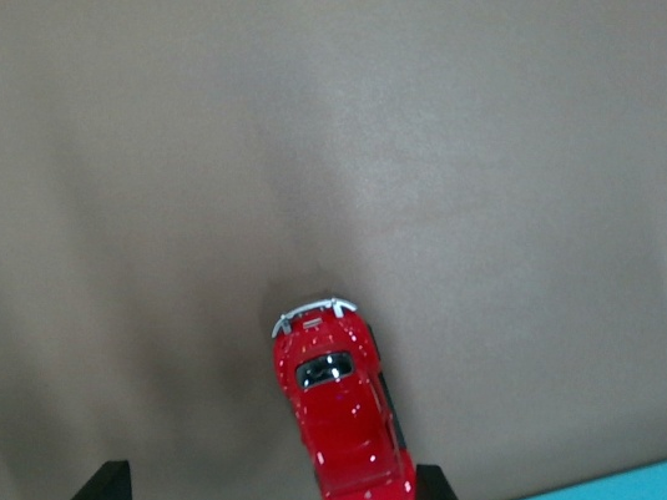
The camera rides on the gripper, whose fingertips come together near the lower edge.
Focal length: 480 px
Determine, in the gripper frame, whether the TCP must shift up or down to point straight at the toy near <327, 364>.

up

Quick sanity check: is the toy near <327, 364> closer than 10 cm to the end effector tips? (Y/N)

Y

